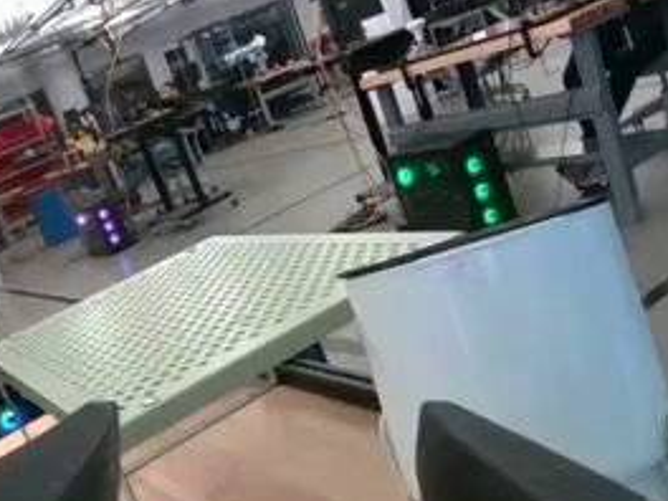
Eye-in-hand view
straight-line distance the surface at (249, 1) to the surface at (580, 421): 549.0 centimeters
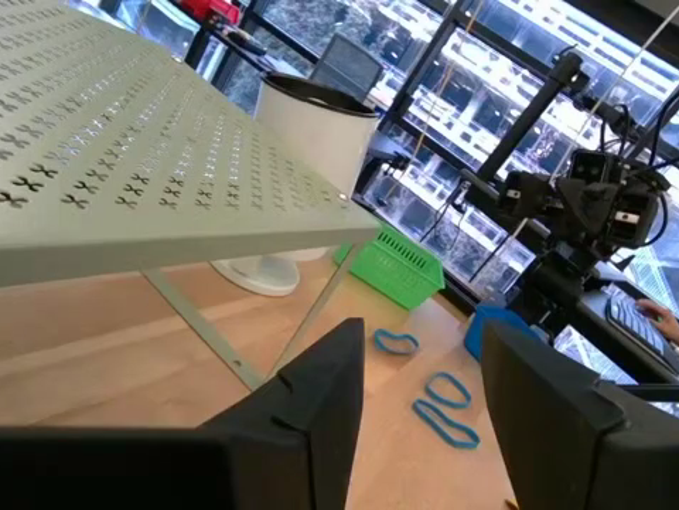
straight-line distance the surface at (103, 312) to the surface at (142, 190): 19.4 centimeters
